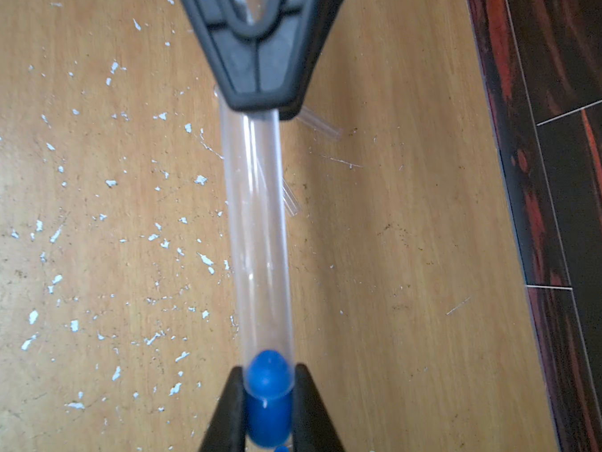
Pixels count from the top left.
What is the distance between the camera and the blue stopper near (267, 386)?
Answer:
approximately 3.2 inches
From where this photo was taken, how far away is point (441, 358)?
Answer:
approximately 16.0 inches
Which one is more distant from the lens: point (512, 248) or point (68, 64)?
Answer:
point (512, 248)
